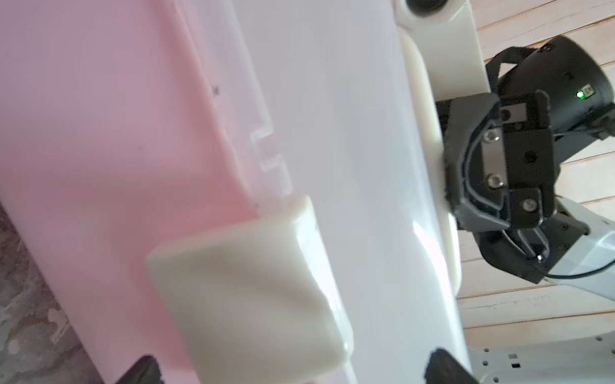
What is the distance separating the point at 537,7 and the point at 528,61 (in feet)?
1.470

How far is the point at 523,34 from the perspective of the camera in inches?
22.98

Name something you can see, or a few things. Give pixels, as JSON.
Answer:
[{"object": "smooth squarish latch", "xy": [254, 283]}]

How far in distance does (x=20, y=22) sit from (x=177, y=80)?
0.129 ft

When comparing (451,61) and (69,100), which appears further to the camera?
(451,61)

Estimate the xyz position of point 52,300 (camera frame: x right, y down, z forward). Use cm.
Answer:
(-11.6, 4.6, 15.0)

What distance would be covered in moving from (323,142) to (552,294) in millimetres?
793

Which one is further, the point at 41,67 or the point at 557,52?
the point at 557,52

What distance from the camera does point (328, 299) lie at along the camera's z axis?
0.092m

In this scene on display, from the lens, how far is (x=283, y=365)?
96 millimetres

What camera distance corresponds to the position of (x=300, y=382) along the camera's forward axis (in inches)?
3.82

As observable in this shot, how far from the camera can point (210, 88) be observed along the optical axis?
3.09 inches

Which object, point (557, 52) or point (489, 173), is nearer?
point (489, 173)

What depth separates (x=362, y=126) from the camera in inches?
3.86

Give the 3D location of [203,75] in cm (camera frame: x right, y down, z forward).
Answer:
(-2.4, -2.5, 7.7)

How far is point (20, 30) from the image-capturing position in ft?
0.251

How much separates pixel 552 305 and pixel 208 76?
0.839 meters

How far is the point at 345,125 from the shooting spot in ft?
0.315
